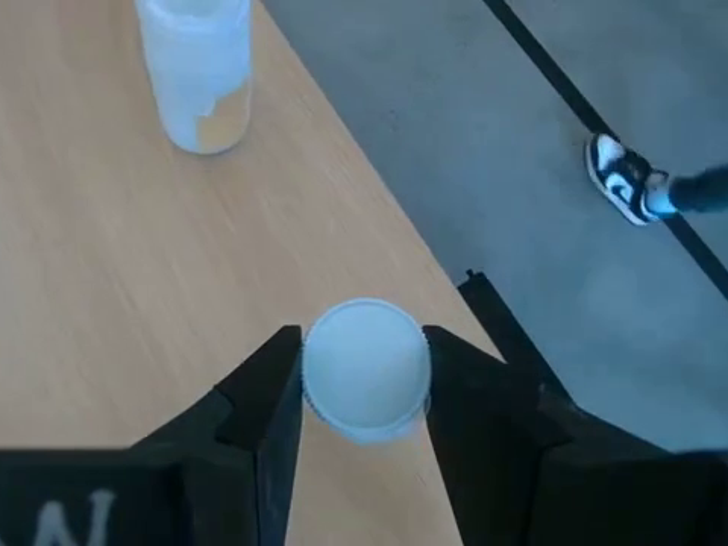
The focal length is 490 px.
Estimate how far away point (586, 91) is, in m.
1.577
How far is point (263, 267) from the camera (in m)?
0.174
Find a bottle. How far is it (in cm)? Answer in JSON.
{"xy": [193, 29], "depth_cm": 13.0}
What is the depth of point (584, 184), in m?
1.419
